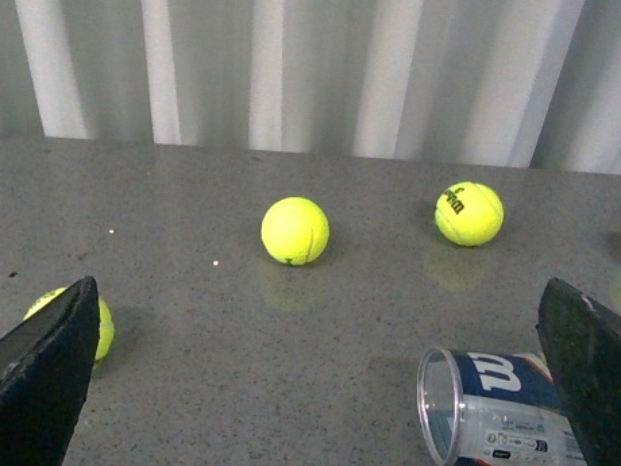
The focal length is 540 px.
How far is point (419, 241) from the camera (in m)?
0.592
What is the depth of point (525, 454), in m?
0.321
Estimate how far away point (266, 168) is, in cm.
71.7
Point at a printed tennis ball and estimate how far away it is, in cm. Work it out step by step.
Location: (469, 214)
Edges: (435, 213), (502, 213)
Apparent span = 502 - 435 = 67 px
Physical span ≈ 6.8 cm
Distance = focal length × physical span / apparent span = 540 × 6.8 / 67 = 54.8 cm
